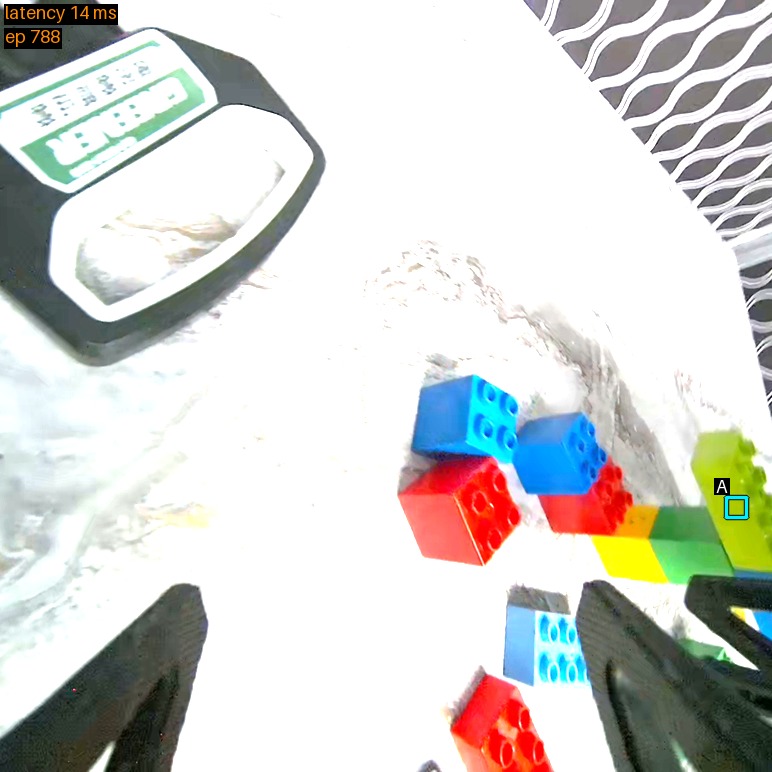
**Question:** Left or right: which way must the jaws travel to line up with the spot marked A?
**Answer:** right

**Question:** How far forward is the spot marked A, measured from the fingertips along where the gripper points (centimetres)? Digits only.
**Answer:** 10.7

